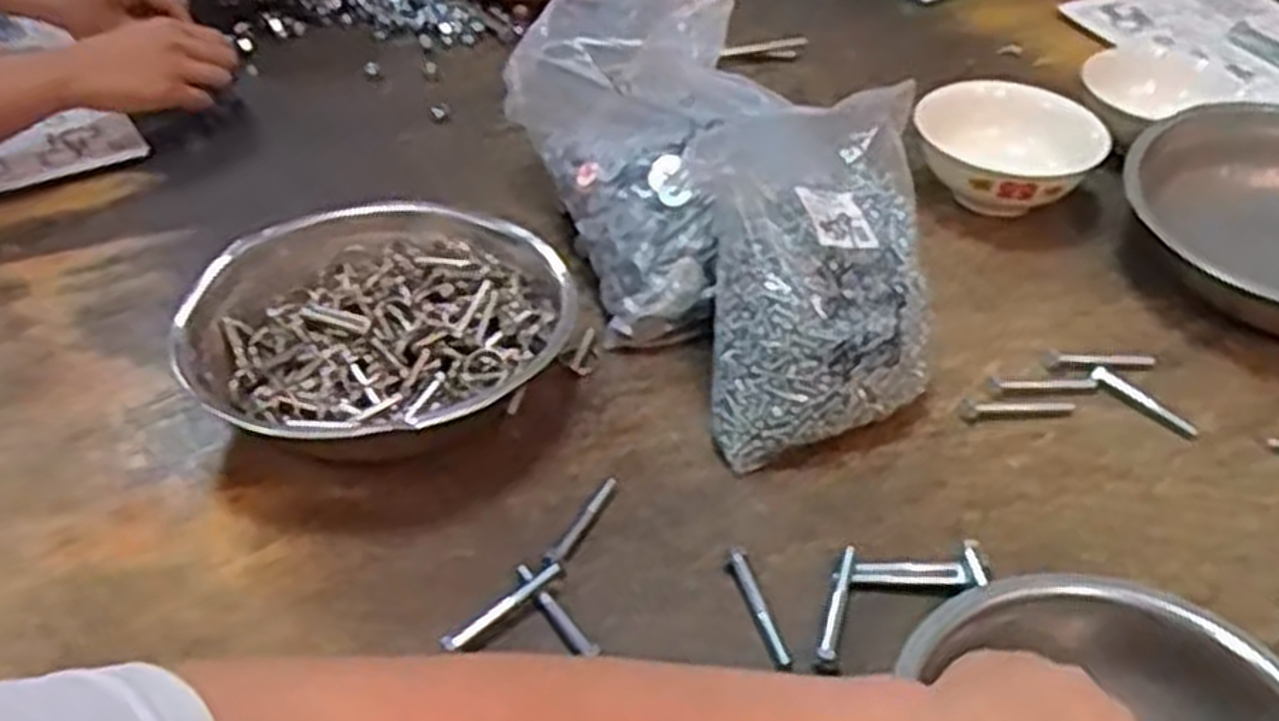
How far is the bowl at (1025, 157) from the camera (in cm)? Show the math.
Opposite edges: (921, 148), (1111, 148)
True size ≈ 15.0 cm
Size in pixels = 1111 − 921 = 190 px
Focal length ≈ 1110 px
Distance = focal length × true size ÷ size in pixels = 1110 × 15.0 ÷ 190 = 87.6 cm
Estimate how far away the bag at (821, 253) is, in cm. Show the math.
Opposite edges: (793, 106), (826, 440)
True size ≈ 20.4 cm
Size in pixels = √((826 − 793)² + (440 − 106)²) = 336 px
Distance = focal length × true size ÷ size in pixels = 1110 × 20.4 ÷ 336 = 67.4 cm
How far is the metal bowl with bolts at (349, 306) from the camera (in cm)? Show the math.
Opposite edges: (169, 351), (578, 293)
True size ≈ 25.2 cm
Size in pixels = √((578 − 169)² + (351 − 293)²) = 413 px
Distance = focal length × true size ÷ size in pixels = 1110 × 25.2 ÷ 413 = 67.7 cm
